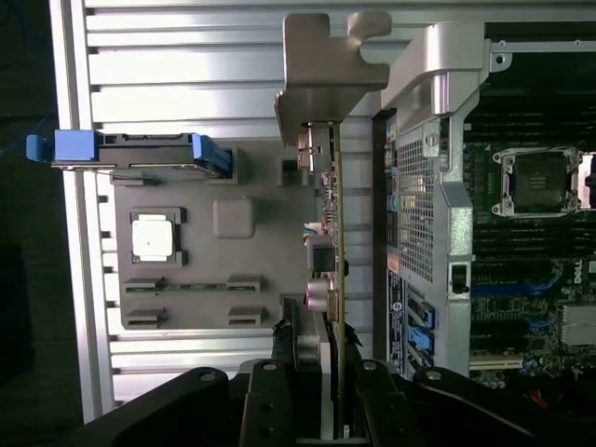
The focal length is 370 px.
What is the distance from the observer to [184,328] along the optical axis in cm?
40.9

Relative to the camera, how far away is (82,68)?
39.2cm

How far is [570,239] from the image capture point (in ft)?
1.301

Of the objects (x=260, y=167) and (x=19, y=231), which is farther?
(x=19, y=231)

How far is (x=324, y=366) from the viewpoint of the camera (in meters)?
0.112

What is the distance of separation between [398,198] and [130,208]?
280 mm

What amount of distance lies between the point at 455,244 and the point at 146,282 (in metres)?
0.300

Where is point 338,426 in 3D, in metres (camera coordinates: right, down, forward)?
(0.013, 0.063, 0.115)

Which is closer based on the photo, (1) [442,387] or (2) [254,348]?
(1) [442,387]

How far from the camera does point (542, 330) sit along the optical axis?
406 millimetres

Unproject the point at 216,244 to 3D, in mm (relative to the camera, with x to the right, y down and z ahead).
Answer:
(-89, 18, 404)

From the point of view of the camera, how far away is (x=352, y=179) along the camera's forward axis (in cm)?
40.7

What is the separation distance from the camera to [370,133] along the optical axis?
402mm

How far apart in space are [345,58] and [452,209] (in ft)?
0.584

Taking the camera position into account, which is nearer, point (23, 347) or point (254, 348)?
point (254, 348)

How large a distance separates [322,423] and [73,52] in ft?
1.485

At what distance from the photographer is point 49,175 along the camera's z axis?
1.238 meters
